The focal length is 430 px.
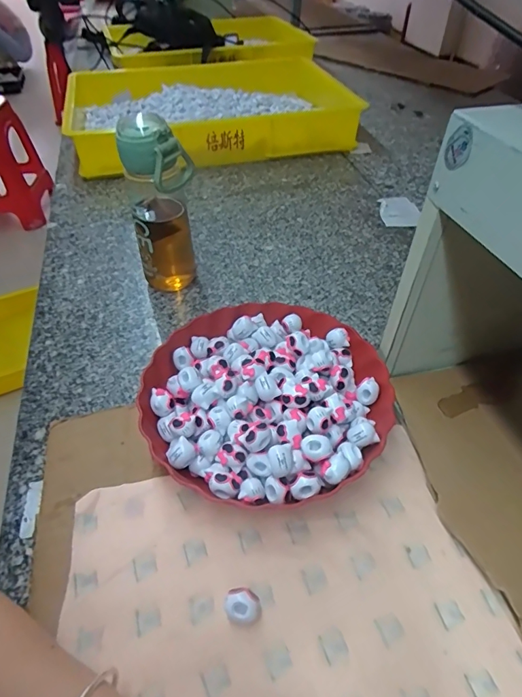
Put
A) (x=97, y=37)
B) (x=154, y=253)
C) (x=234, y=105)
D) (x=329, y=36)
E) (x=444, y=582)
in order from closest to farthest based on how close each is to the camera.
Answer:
1. (x=444, y=582)
2. (x=154, y=253)
3. (x=234, y=105)
4. (x=97, y=37)
5. (x=329, y=36)

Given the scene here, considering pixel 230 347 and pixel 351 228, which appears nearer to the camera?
pixel 230 347

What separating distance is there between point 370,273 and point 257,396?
0.311 metres

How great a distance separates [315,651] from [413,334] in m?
0.282

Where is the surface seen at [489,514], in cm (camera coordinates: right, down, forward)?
(19.5, 14.2, 37.0)

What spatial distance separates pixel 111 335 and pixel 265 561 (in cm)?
32.9

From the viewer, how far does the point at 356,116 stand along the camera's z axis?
85.6 centimetres

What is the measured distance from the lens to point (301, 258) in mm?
657

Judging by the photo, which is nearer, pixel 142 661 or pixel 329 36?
pixel 142 661

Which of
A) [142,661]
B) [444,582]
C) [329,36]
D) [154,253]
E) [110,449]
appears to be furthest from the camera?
[329,36]

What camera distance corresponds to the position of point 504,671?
304 mm

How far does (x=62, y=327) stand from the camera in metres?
0.552

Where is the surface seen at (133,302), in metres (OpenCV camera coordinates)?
(-0.172, -0.062, 0.586)

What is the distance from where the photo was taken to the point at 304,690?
0.295 meters

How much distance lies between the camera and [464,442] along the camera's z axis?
0.421 m

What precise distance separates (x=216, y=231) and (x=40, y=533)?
1.641 feet

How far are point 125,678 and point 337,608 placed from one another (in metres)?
0.158

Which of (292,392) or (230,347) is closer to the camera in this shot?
(292,392)

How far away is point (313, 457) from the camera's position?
0.360m

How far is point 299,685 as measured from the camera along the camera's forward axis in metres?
0.297

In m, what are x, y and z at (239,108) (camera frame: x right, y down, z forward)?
(-0.050, -0.559, 1.011)

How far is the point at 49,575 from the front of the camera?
0.349m

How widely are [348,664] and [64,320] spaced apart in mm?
480
